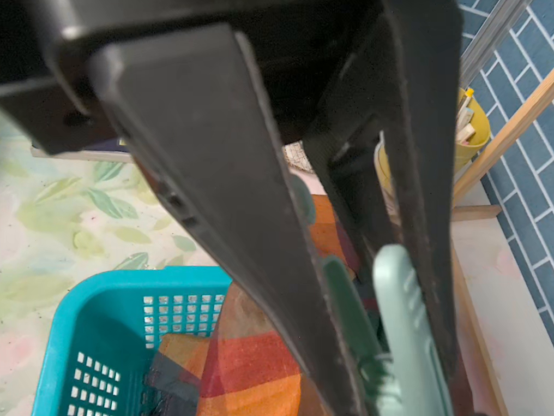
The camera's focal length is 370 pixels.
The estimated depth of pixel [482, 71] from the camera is 25.3 inches.
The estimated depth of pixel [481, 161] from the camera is 17.5 inches.
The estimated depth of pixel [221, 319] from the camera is 10.0 inches.
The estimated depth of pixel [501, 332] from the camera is 18.8 inches.
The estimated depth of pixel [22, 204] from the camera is 16.9 inches.
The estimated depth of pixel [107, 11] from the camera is 2.2 inches.
